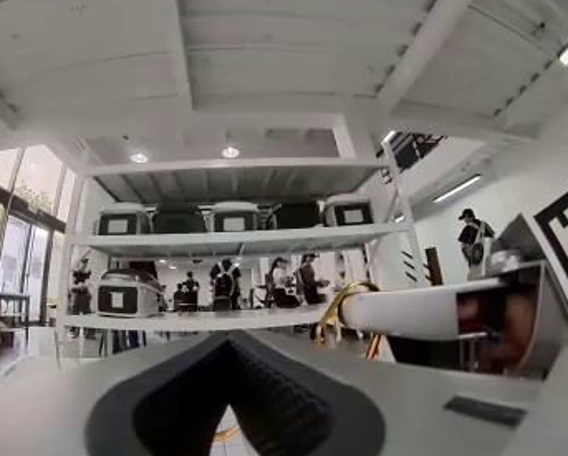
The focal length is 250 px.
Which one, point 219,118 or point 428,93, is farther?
point 428,93

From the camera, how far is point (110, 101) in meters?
1.723

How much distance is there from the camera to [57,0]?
75.4 cm

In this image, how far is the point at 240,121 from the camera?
2.068 meters

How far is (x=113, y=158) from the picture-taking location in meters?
4.542

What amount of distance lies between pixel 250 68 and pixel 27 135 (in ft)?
7.317

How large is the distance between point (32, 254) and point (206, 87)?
15.085ft

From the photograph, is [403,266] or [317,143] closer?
[403,266]

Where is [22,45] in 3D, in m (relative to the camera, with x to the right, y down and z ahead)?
(-1.771, -1.334, 0.875)

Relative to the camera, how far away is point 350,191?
2008mm

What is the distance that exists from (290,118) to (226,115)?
1.909 ft

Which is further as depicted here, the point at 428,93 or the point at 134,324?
the point at 428,93

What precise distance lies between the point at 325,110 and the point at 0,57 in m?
2.807

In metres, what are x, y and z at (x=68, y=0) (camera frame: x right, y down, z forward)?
(-1.208, -1.417, 0.794)

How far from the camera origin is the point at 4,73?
97.1cm

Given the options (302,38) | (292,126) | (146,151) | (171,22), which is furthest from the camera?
(146,151)

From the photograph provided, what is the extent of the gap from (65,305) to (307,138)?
5.115 metres

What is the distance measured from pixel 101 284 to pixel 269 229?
0.986 meters

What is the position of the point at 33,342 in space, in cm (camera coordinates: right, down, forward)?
(-343.6, 178.5, 228.1)

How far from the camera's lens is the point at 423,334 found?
139 millimetres

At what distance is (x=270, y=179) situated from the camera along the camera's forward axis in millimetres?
1600

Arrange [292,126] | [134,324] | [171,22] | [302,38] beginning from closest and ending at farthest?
[134,324] < [171,22] < [302,38] < [292,126]

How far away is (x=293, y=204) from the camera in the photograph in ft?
4.720
